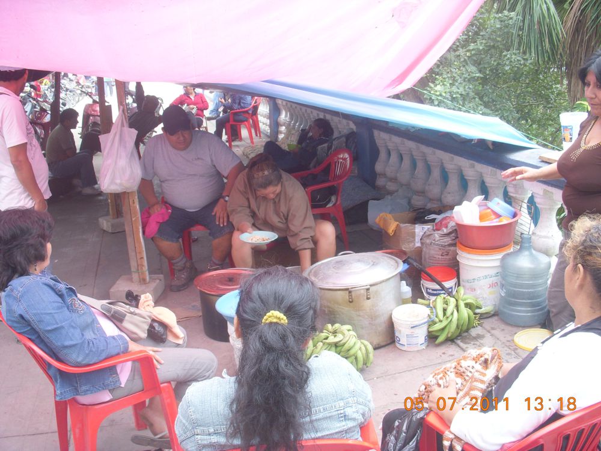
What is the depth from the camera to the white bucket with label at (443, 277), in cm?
362.5
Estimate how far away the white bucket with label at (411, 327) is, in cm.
320.1
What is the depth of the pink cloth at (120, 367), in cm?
217.4
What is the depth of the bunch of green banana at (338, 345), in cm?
299.4
